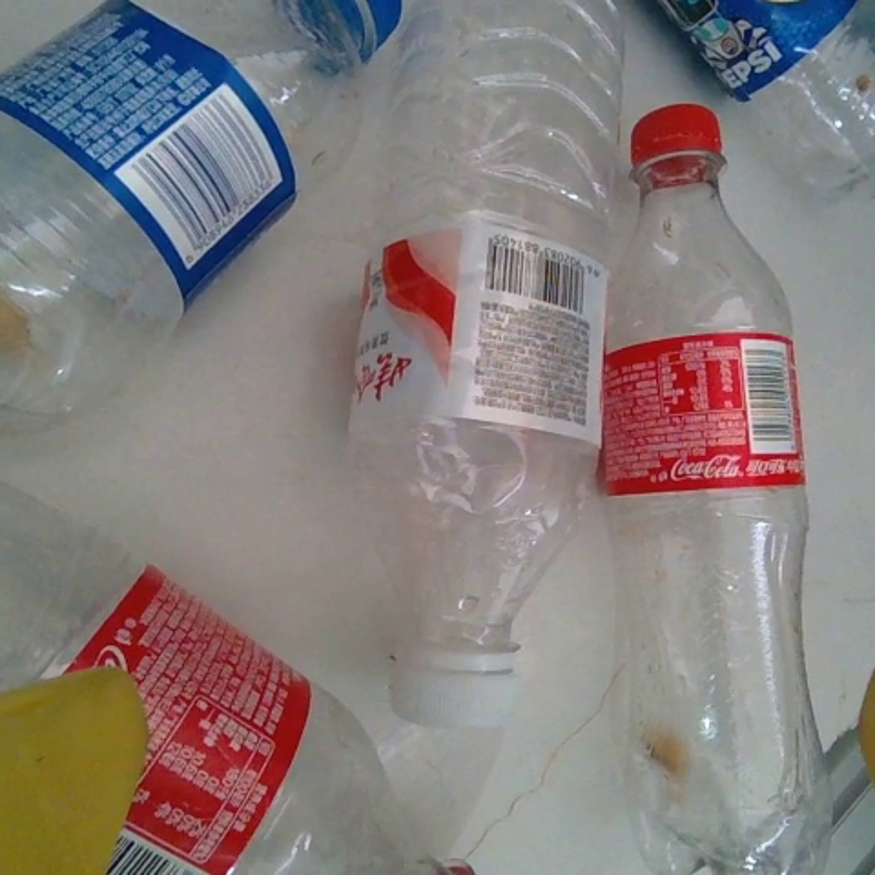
In a mirror-image copy of this photo, is the red-labelled bottle at (195, 728) to the right or left of the Coca-Cola bottle at (706, 531)?
right
Suppose I flip the picture like a mirror. Where does the red-labelled bottle at (195, 728) land relative to the Coca-Cola bottle at (706, 531): left or right?
right
Rebuilding this photo as paper cutout layers, should the Coca-Cola bottle at (706, 531) be placed behind the red-labelled bottle at (195, 728)?
yes
Would a student be correct in claiming the camera is closer to the red-labelled bottle at (195, 728) than to the Coca-Cola bottle at (706, 531)?
yes
If you crop this photo from the top edge downward, is the Coca-Cola bottle at (706, 531) the last of the two to be cut away, compared with the red-labelled bottle at (195, 728)?
no
